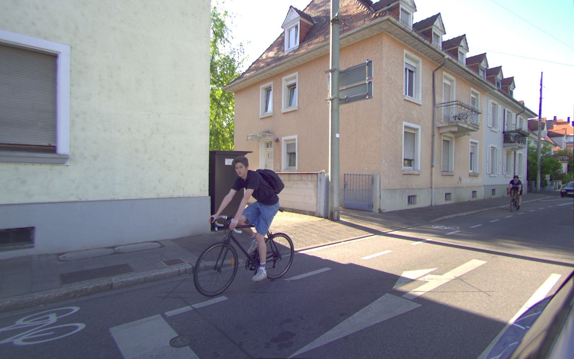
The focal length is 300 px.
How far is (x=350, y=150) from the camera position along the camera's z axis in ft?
43.7

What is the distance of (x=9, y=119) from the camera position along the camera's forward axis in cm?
502

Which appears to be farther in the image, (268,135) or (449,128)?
(268,135)

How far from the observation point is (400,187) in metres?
12.9

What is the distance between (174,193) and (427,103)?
12989 millimetres

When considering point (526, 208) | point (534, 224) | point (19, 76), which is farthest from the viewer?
point (526, 208)

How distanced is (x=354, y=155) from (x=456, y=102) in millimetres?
6267

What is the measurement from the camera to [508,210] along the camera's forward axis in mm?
13977

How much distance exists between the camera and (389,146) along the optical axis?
12.5 meters

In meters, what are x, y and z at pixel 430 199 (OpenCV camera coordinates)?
(7.34, 1.11, 14.84)

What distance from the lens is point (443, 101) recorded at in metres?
15.4

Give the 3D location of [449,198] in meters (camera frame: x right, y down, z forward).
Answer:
(9.36, 1.19, 16.68)

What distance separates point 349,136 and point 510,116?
1980 cm

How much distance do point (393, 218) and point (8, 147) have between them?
1034 centimetres

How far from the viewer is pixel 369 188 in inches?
488

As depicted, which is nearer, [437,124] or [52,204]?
[52,204]

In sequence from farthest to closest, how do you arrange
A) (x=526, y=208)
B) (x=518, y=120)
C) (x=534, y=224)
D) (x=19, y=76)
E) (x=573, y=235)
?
(x=518, y=120) → (x=526, y=208) → (x=534, y=224) → (x=573, y=235) → (x=19, y=76)

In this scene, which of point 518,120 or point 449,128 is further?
point 518,120

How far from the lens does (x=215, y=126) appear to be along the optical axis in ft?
92.4

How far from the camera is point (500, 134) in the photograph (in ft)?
73.5

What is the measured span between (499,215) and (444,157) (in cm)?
465

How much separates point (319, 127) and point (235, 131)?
319 inches

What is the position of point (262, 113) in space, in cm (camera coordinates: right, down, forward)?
(-125, -368, 1822)
